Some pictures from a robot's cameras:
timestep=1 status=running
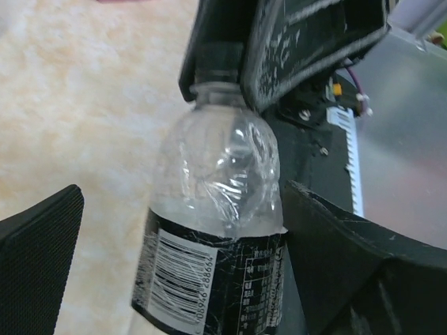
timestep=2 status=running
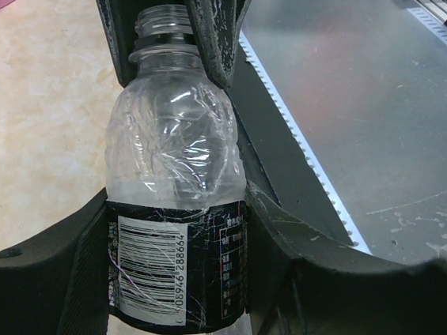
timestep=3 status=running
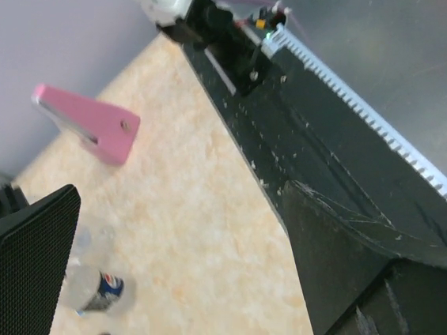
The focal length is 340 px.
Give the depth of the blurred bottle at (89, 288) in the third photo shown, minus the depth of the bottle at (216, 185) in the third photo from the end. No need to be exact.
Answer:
34 cm
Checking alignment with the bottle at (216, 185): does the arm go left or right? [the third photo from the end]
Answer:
right
